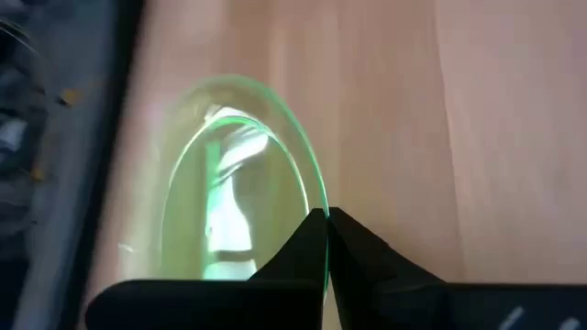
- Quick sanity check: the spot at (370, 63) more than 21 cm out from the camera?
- no
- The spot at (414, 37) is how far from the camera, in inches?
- It's roughly 5.5 in from the lens.
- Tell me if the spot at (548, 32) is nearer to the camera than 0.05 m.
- no
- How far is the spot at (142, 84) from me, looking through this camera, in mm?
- Its depth is about 249 mm.
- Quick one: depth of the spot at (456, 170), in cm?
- The camera is 11.6 cm from the spot at (456, 170).
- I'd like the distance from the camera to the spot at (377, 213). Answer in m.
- About 0.128 m.
